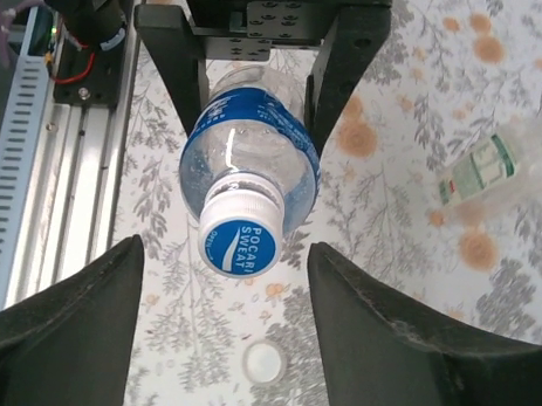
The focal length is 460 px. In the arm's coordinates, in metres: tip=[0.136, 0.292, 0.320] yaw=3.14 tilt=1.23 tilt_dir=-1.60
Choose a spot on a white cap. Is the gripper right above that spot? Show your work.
White cap: at (240, 218)
Going straight down, the gripper lands at: (223, 258)
Error right in the picture ≈ 0.005 m
Error up in the picture ≈ 0.011 m
Picture right, in the arm's axes = (cos(yaw), sin(yaw)) = (cos(3.14), sin(3.14)) = (-1.000, 0.002)
Picture up, in the arm's axes = (-sin(yaw), cos(yaw)) = (-0.002, -1.000)
Move = error right × picture right + error up × picture up = 0.005 × (-1.000, 0.002) + 0.011 × (-0.002, -1.000) = (-0.005, -0.011) m
Goal = tip + move = (0.136, 0.292) + (-0.005, -0.011) = (0.131, 0.281) m
Length of the move = √((-0.005)² + (-0.011)²) = 0.012 m
Lined up (within 0.02 m)? 0.012 < 0.02, so yes
